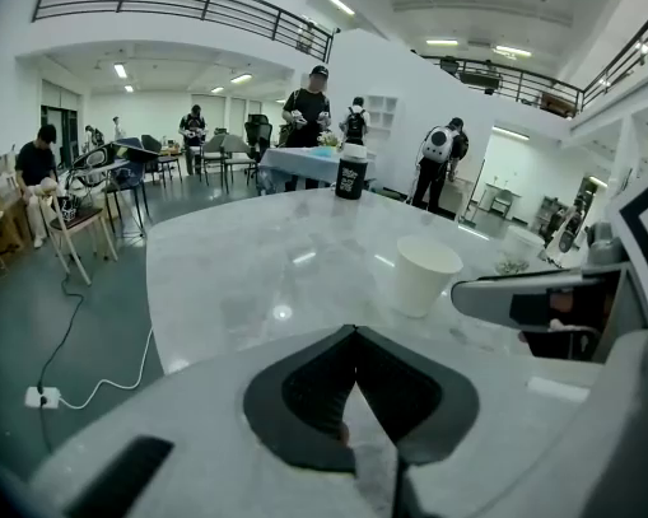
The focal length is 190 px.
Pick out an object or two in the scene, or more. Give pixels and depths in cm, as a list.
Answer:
- plain cup (427, 274): 16.3 cm

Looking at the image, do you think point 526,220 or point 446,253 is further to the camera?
point 526,220

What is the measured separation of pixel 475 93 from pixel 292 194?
12.878 feet

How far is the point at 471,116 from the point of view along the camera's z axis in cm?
211.3

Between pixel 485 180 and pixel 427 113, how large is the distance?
2900 millimetres

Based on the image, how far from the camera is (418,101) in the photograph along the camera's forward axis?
8.183 ft

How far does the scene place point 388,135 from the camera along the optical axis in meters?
2.976

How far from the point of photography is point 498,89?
2346 millimetres

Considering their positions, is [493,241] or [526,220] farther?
[526,220]

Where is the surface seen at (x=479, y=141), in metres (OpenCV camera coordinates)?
(2.578, -1.937, 2.216)

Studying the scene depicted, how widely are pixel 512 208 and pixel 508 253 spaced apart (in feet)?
19.262

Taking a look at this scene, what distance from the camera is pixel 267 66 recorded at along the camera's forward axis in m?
2.954

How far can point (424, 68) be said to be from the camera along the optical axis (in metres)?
2.145

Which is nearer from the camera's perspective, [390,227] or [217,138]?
[390,227]

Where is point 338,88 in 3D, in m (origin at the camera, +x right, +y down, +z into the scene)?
(0.178, -3.805, 3.335)

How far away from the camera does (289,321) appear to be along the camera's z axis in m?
0.193

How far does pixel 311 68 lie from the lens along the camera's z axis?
10.529 ft

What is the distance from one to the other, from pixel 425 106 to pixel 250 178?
11.569 ft
